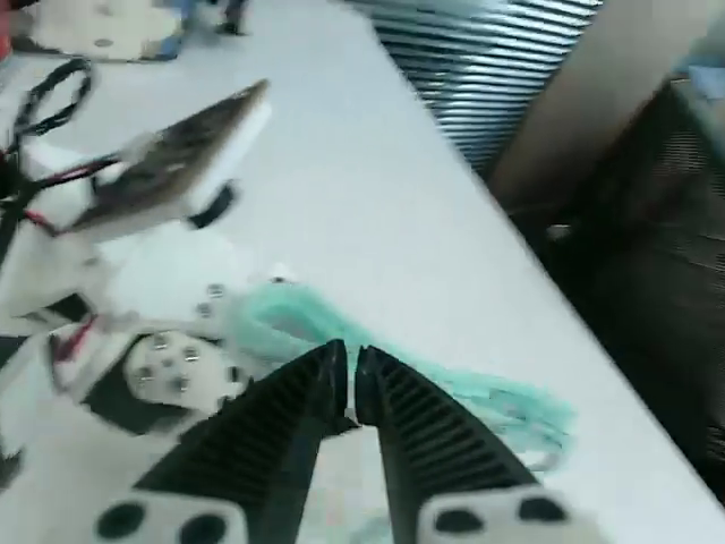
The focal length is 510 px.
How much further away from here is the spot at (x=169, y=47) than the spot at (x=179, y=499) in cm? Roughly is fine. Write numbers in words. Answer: Forty-six centimetres.
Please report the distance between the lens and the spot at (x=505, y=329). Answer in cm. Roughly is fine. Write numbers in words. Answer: Forty-nine centimetres.
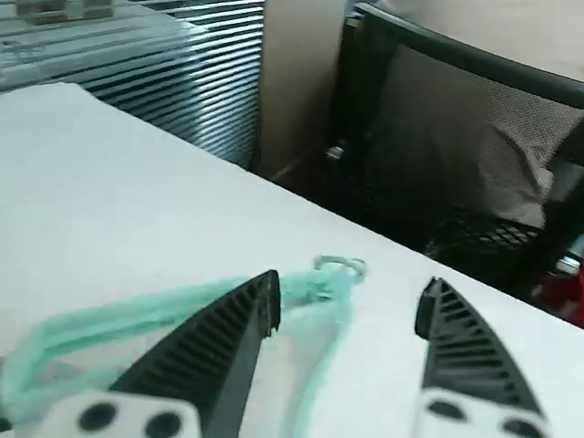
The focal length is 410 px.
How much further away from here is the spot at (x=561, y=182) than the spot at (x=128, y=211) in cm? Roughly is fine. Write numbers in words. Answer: Twenty centimetres.
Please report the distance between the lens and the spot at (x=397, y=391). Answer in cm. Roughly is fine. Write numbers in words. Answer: Thirty-six centimetres.
